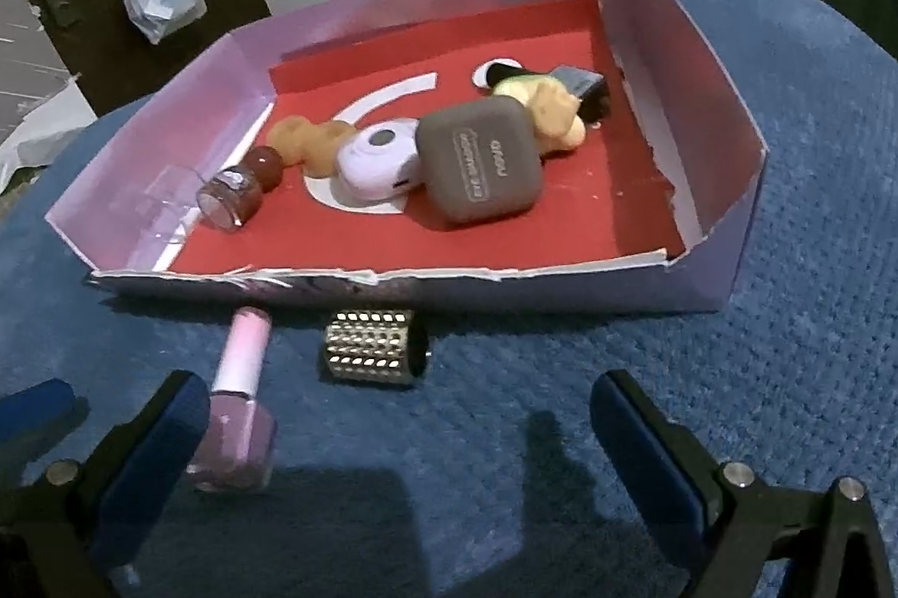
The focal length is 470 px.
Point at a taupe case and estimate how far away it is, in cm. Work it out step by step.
Position in the image: (476, 166)
Endpoints: (465, 103), (496, 219)
Size in the image = sqrt((496 - 465)**2 + (219 - 103)**2) = 120 px
Real size ~ 4.9 cm
Distance from the camera = focal length * real size / size in the image = 470 * 4.9 / 120 = 19.2 cm
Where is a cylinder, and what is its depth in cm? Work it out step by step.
Position in the image: (372, 346)
Endpoints: (371, 383), (377, 309)
Size in the image = sqrt((377 - 371)**2 + (383 - 309)**2) = 74 px
Real size ~ 2.5 cm
Distance from the camera = focal length * real size / size in the image = 470 * 2.5 / 74 = 15.9 cm
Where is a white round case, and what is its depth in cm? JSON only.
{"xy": [376, 164], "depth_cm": 22.1}
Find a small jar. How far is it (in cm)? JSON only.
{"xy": [231, 195], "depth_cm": 24.5}
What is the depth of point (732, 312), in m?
0.13
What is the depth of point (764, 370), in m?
0.11
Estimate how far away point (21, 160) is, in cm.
63.8
